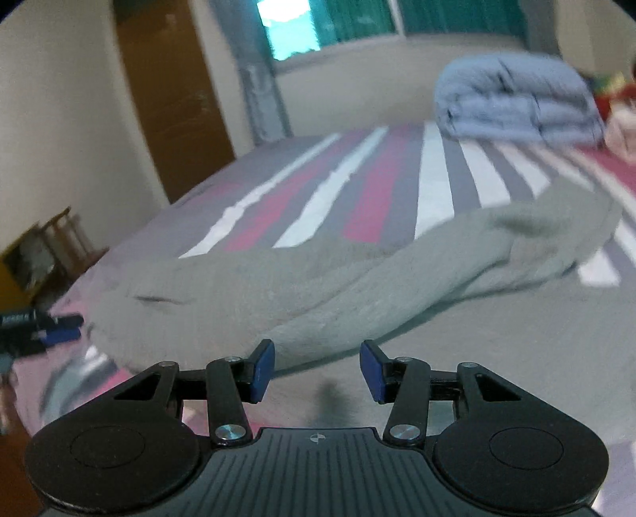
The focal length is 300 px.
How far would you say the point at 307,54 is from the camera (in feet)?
4.306

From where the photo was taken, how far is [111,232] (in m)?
1.692

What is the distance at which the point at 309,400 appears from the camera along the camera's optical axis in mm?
192

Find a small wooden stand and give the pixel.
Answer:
(60, 239)

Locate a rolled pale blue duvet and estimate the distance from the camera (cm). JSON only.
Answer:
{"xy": [513, 103], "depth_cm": 56.7}

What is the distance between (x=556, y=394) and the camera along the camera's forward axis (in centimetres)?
14.1

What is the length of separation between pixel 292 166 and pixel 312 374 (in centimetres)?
70.1

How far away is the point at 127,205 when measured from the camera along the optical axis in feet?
5.855

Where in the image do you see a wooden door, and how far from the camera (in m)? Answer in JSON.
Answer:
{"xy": [171, 100], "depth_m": 1.516}

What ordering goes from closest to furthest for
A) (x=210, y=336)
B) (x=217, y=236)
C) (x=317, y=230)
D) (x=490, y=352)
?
(x=490, y=352) < (x=210, y=336) < (x=317, y=230) < (x=217, y=236)

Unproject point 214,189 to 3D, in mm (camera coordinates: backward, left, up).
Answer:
(-784, 302, 238)

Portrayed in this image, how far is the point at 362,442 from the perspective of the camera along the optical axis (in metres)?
0.054

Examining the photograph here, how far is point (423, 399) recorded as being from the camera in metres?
0.069

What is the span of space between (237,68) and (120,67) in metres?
1.071

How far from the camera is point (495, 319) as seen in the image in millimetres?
211

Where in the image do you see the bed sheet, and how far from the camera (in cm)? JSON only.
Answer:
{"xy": [370, 187], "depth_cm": 51.2}

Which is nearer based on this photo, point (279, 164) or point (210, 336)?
point (210, 336)

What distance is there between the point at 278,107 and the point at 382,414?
164.8 centimetres

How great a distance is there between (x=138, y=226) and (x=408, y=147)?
6.508 feet

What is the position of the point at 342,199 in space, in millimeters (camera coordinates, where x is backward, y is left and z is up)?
(-492, -36, 124)

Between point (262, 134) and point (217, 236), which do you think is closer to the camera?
point (217, 236)
